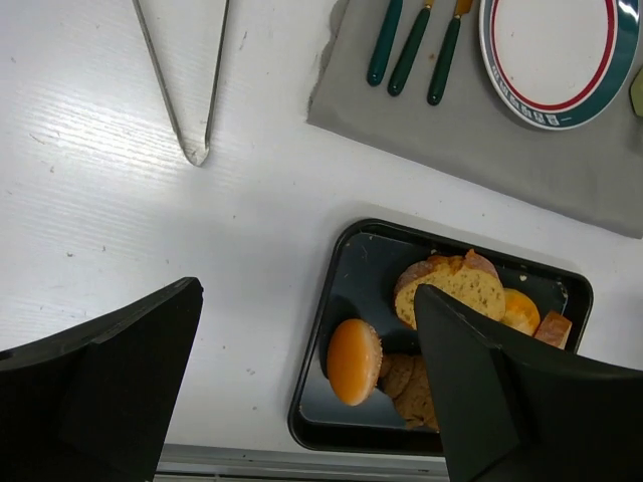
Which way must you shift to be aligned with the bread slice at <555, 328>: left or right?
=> right
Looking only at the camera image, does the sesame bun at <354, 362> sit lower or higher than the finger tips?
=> lower
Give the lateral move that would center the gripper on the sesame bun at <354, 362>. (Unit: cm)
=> 3.5 cm right
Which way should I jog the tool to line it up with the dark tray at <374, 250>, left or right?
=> right
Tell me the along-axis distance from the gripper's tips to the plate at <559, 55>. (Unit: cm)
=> 33.2 cm
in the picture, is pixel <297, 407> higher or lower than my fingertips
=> lower
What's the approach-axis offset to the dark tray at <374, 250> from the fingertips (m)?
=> 0.166 m
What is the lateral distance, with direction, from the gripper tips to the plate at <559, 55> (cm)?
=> 25.1 cm right
